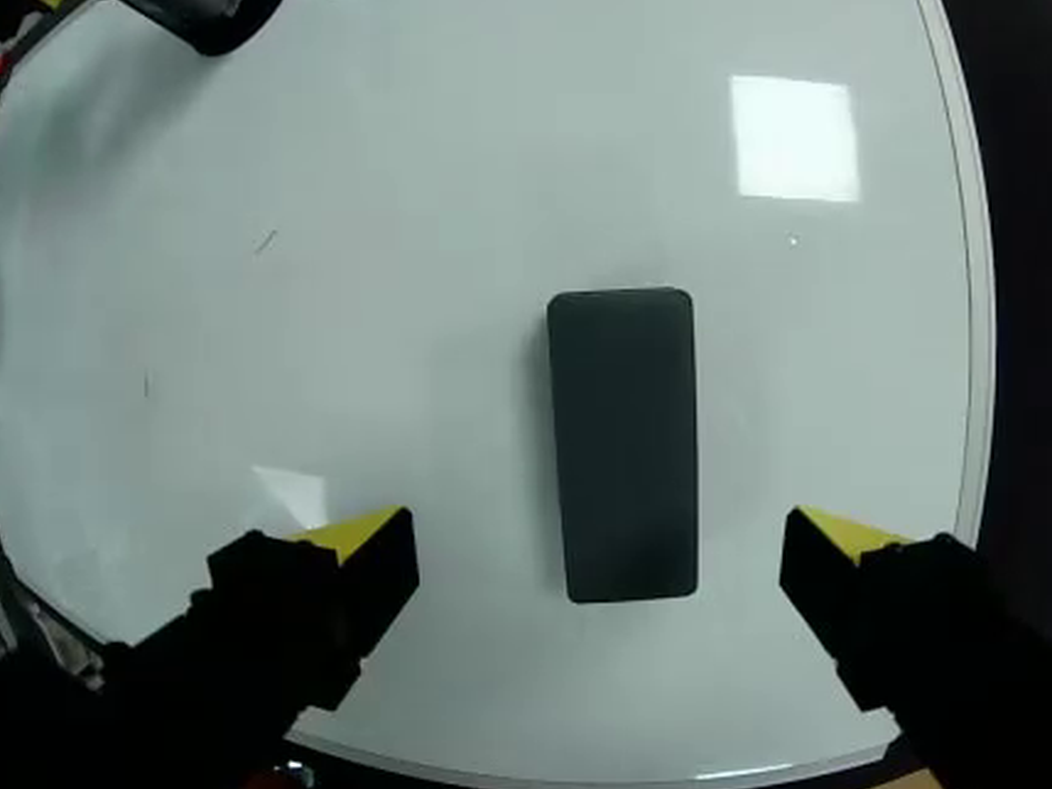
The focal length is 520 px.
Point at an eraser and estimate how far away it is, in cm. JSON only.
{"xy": [624, 437], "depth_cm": 16.6}
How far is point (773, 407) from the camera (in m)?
0.199
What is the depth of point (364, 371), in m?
0.209
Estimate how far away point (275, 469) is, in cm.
21.3
